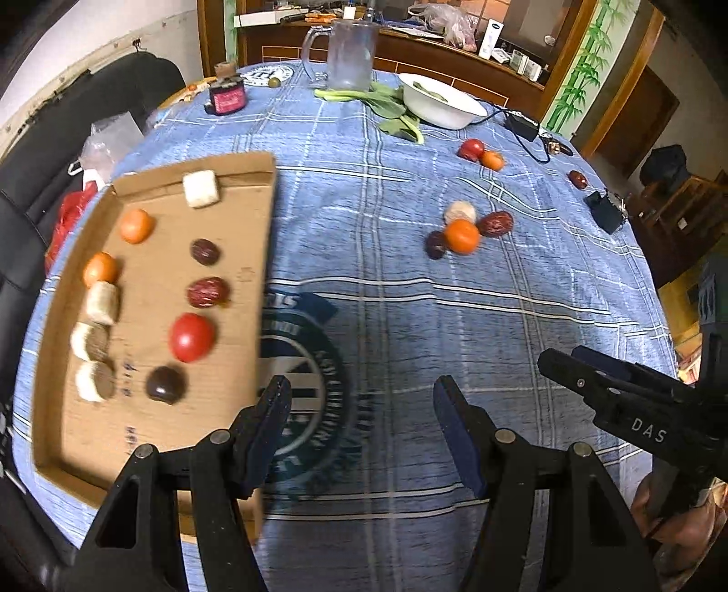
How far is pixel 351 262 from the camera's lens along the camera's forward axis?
22.4 centimetres

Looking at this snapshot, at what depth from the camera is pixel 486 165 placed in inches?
12.95

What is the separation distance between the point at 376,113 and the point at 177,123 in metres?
0.320

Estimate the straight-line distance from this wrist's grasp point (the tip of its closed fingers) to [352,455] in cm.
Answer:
6.6

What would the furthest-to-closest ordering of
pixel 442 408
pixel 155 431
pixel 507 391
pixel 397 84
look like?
pixel 397 84 > pixel 507 391 > pixel 155 431 > pixel 442 408

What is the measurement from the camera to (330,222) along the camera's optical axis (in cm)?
22.9

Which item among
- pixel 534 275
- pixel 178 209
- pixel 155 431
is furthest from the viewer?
pixel 534 275

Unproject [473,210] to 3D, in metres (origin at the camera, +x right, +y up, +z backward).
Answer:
(0.108, 0.094, -0.246)

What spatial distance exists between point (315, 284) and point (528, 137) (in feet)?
1.823

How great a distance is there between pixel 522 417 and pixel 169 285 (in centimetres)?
30.3

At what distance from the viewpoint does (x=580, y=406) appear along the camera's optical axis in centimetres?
19.1

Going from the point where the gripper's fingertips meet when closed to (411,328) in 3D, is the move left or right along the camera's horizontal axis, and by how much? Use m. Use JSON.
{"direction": "right", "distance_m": 0.036}

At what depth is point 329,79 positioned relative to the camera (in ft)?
1.167

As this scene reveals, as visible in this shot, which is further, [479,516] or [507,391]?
[507,391]

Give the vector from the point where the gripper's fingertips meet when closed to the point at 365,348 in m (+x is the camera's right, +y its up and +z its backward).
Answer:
(0.002, 0.006, -0.064)

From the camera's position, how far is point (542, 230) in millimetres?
291

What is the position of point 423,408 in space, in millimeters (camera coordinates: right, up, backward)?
(41, -69, -179)

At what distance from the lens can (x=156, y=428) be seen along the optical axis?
0.457 ft

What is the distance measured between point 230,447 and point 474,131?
51.7cm

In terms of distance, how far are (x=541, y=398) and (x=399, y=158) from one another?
0.296 m

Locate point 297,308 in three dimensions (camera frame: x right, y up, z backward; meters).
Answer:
(-0.047, -0.001, -0.198)

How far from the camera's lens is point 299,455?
15.6cm

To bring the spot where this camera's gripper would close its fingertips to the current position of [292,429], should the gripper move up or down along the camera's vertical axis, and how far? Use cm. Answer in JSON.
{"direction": "down", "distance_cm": 4.3}

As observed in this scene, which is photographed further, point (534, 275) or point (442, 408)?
point (534, 275)

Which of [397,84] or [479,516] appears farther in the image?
[397,84]

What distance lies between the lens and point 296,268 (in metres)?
0.213

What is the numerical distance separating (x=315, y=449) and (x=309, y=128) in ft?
1.210
